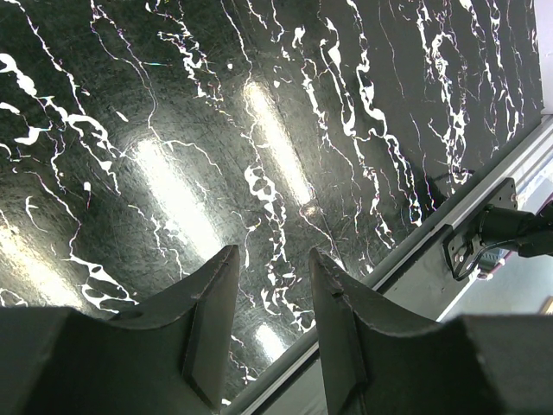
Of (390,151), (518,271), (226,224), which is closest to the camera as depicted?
(226,224)

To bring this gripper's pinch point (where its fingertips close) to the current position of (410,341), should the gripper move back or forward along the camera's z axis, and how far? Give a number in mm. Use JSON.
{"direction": "back", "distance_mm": 106}

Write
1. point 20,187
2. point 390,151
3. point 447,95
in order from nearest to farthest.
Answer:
point 20,187 → point 390,151 → point 447,95

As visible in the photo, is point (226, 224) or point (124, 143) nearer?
point (124, 143)

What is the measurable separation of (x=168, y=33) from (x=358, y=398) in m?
0.286

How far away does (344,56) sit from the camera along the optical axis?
1.175ft

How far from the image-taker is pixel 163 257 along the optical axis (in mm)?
291

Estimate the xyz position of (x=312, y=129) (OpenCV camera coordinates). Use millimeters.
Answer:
(36, -85, 351)

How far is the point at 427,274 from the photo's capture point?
491mm

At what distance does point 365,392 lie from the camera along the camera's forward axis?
6.4 cm

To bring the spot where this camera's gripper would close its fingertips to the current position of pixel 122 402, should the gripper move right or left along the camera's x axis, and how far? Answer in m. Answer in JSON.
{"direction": "left", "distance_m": 0.020}

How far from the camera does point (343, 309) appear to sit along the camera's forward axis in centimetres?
7.9

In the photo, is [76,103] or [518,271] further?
[518,271]

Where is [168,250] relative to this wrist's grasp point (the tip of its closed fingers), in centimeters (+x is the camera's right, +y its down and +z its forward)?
(-9.3, 1.5, 14.3)

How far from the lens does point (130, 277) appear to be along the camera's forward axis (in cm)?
27.9

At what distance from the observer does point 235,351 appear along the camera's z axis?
34.3 cm

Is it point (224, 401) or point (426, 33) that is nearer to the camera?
point (224, 401)

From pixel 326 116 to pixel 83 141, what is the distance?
0.754 ft

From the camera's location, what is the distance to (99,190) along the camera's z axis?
10.15 inches

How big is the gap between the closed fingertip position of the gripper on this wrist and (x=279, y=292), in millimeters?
223

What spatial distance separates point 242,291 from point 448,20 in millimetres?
432

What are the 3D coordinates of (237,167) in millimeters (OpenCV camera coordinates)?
(-38, -40, 314)

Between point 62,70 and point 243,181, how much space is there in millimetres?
162

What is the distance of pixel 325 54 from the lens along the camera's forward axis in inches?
13.59

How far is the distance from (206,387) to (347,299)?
0.137 feet

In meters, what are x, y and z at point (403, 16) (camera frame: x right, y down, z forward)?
(0.149, -0.229, 0.395)

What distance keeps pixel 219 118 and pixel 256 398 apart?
0.985 feet
